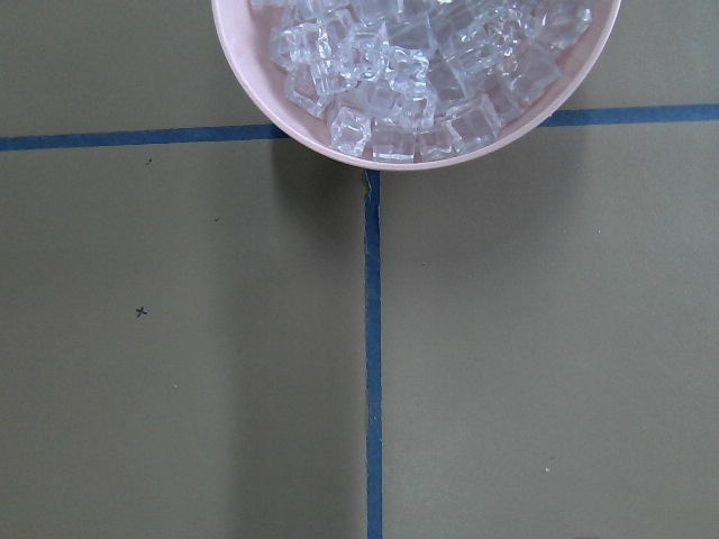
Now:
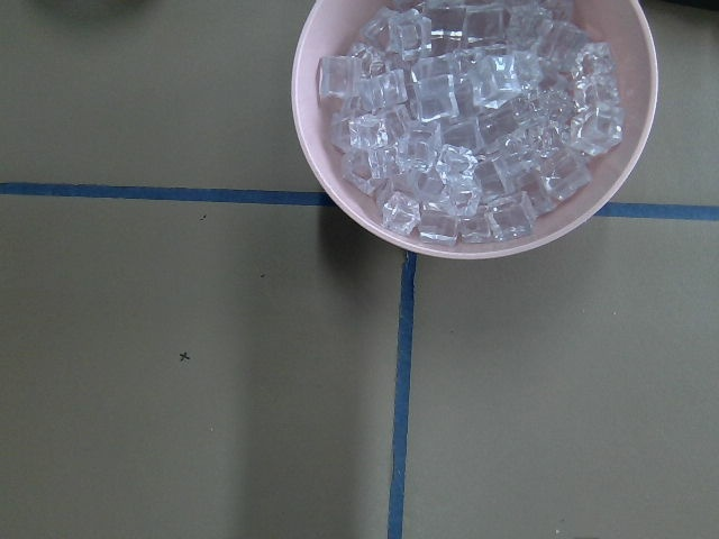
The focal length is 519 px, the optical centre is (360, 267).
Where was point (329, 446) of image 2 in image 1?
[300, 395]
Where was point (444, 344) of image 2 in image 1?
[415, 278]
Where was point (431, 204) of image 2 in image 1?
[385, 120]
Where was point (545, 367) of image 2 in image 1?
[526, 296]
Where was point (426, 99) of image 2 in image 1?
[370, 0]
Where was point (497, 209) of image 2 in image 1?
[456, 116]
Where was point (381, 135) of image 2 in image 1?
[323, 45]
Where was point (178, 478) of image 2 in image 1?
[144, 440]
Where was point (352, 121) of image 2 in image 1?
[288, 31]
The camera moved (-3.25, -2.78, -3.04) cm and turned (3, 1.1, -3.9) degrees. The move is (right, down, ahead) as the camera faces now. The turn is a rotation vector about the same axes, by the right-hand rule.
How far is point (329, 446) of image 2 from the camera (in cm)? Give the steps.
Match in image 1: (300, 395)
Lens distortion: small
Without the rotation = (300, 395) rotated by (-3, -1.1, 3.9) degrees = (279, 420)
Parallax in x = 279 - 329 = -50 px
Pixels from centre = 279 - 360 = -81 px
Depth = (focal length * move right - pixels from centre * move ahead) / parallax = (519 * (-3.25) - (-81) * (-3.04)) / (-50) = (-1686.75 - 246.24) / (-50) = -1932.99 / (-50) = 38.7 cm
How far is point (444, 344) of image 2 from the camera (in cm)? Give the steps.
Match in image 1: (415, 278)
Lens distortion: small
Without the rotation = (415, 278) rotated by (-3, -1.1, 3.9) degrees = (403, 309)
Parallax in x = 403 - 444 = -41 px
Pixels from centre = 403 - 360 = 43 px
Depth = (focal length * move right - pixels from centre * move ahead) / parallax = (519 * (-3.25) - 43 * (-3.04)) / (-41) = (-1686.75 - (-130.72)) / (-41) = -1556.03 / (-41) = 38.0 cm
